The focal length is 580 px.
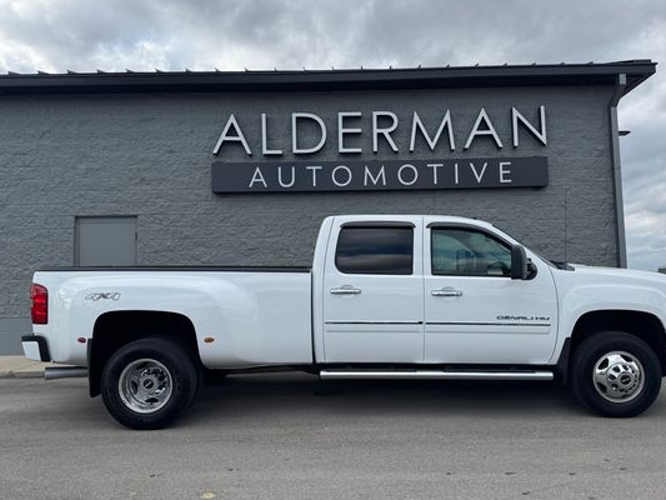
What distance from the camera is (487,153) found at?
1147cm

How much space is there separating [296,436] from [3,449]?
2.61 meters

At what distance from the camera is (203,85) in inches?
451

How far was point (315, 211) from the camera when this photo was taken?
1143 centimetres

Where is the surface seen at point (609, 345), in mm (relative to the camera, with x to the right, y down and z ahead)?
(2766, 957, 5764)

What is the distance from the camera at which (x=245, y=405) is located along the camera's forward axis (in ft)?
22.3

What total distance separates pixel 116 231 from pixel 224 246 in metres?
2.15

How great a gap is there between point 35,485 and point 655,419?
5666 mm

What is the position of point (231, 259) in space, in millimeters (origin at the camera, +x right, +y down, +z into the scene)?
(-1965, 183, 11440)

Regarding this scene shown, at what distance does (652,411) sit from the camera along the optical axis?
6148mm

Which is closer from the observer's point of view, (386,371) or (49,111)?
(386,371)

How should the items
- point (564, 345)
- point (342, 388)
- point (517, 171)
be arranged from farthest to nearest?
1. point (517, 171)
2. point (342, 388)
3. point (564, 345)

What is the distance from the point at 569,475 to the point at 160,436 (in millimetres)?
3630

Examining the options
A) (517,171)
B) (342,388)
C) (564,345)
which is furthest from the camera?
(517,171)

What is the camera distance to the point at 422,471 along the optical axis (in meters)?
4.44

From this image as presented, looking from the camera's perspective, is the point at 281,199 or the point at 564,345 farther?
the point at 281,199

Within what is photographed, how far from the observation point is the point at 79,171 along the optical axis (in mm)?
11674

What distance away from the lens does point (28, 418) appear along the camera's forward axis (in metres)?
6.49

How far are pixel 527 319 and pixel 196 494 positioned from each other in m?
3.53

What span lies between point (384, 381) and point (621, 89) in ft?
25.2

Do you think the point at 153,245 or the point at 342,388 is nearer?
the point at 342,388

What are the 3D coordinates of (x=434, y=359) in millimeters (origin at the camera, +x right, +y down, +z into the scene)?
(1022, 1103, 5860)

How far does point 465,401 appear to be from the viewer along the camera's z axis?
672 cm
